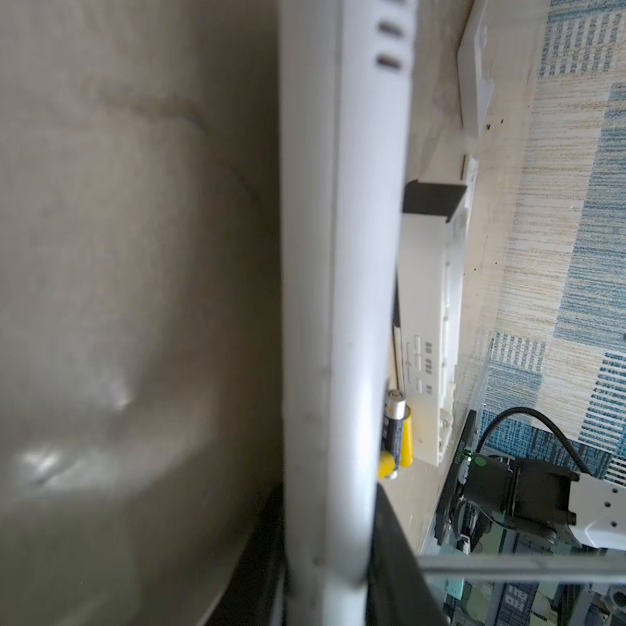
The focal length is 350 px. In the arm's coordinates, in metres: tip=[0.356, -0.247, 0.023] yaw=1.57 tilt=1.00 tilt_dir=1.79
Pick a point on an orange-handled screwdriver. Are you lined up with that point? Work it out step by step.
Orange-handled screwdriver: at (576, 575)
Spot straight below the gripper: (287, 486)
Offset right in the image ≈ 0.054 m
Offset up in the image ≈ -0.037 m
Image right, in the arm's axes = (cos(yaw), sin(yaw)) = (cos(1.57), sin(1.57)) = (0.001, 1.000)
Image up, in the arm's axes = (-sin(yaw), cos(yaw)) = (-1.000, 0.001)
Move = offset right × image right + offset up × image up = 0.054 × (0.001, 1.000) + (-0.037) × (-1.000, 0.001) = (0.037, 0.054) m
Target = tip + move = (0.356, -0.247) + (0.037, 0.054) = (0.393, -0.193) m
Distance to move = √(0.037² + 0.054²) = 0.065 m
Lined up (within 0.02 m)? 0.065 ≥ 0.02, so no
